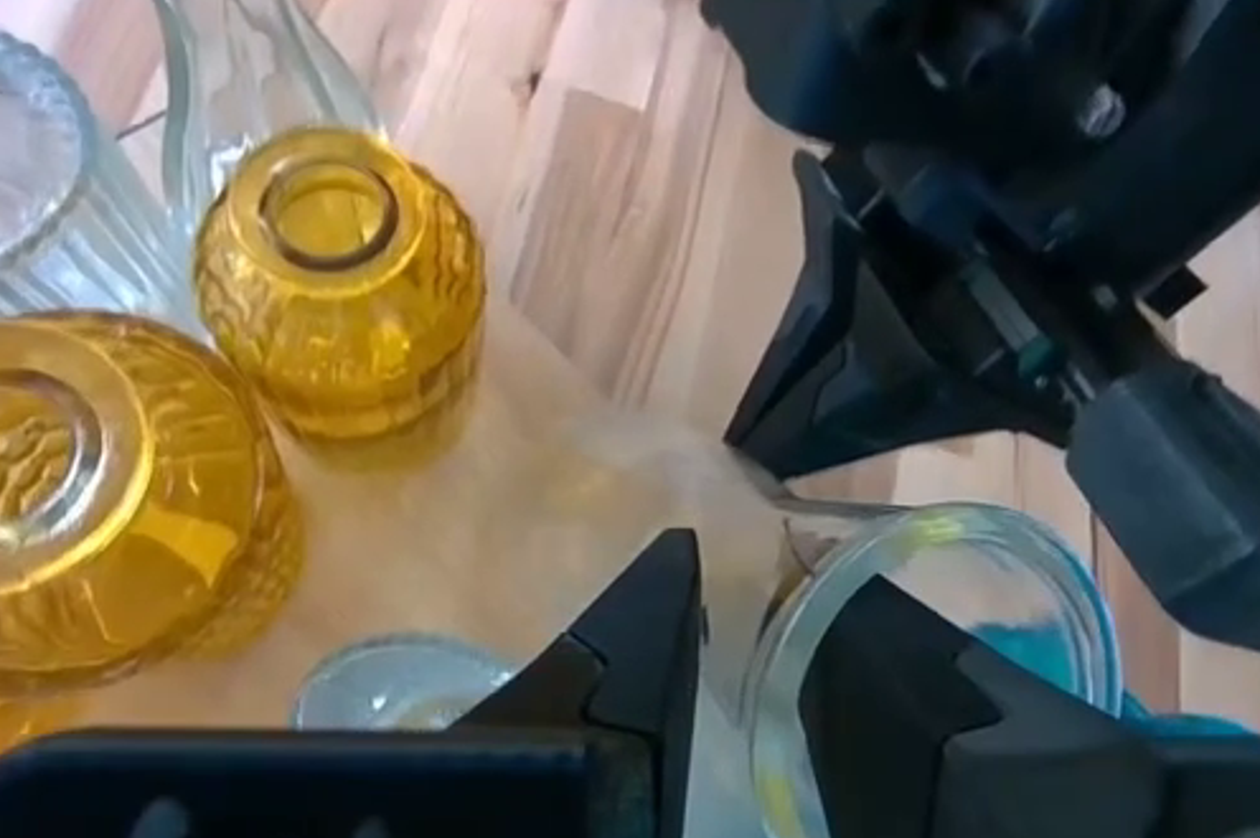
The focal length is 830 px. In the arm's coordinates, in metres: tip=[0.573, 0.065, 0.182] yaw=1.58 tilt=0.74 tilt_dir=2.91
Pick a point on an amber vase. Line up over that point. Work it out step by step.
Amber vase: pixel (82, 519)
Where the gripper would land: (596, 671)
Gap right in the picture ≈ -0.100 m
Gap up in the picture ≈ 0.011 m
Picture right, in the arm's axes = (cos(yaw), sin(yaw)) = (cos(1.58), sin(1.58)) = (-0.009, 1.000)
Picture up, in the arm's axes = (-sin(yaw), cos(yaw)) = (-1.000, -0.009)
Move = gap right × picture right + gap up × picture up = -0.100 × (-0.009, 1.000) + 0.011 × (-1.000, -0.009) = (-0.010, -0.100) m
New position = tip + move = (0.573, 0.065) + (-0.010, -0.100) = (0.563, -0.035) m
Distance to move = √((-0.010)² + (-0.100)²) = 0.100 m
Already lined up (within 0.02 m)? 0.100 ≥ 0.02, so no
